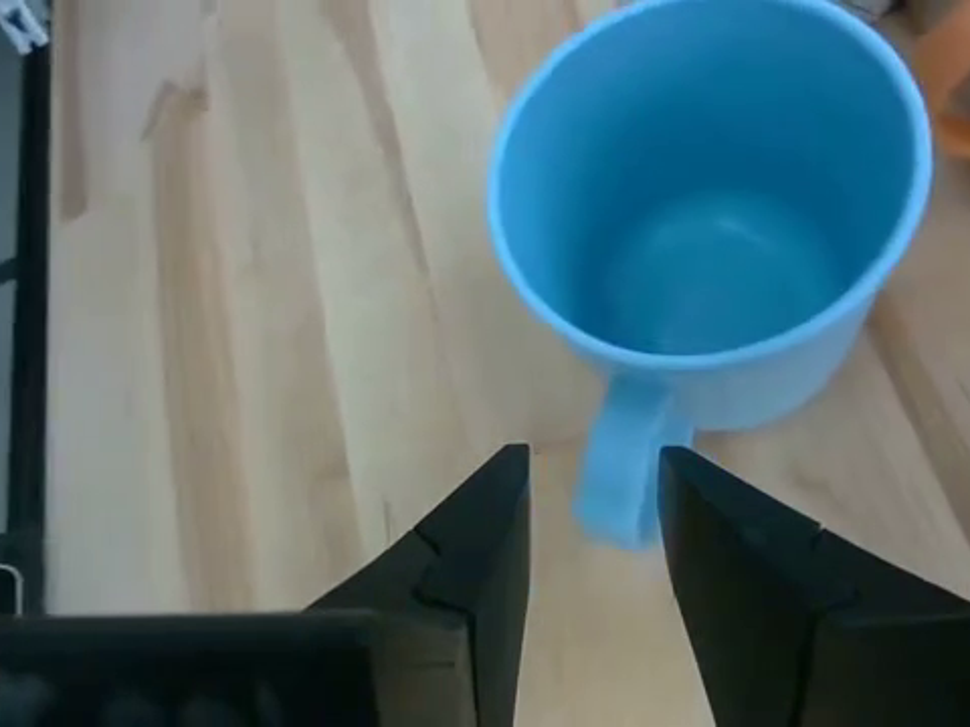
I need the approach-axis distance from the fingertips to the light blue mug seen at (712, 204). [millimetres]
122 millimetres.
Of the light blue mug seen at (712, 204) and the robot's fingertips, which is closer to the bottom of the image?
The robot's fingertips.
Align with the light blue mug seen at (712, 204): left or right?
Right.
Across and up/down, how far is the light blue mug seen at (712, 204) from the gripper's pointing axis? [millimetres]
Right: 42 millimetres; up: 29 millimetres.
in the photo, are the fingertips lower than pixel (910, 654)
No.
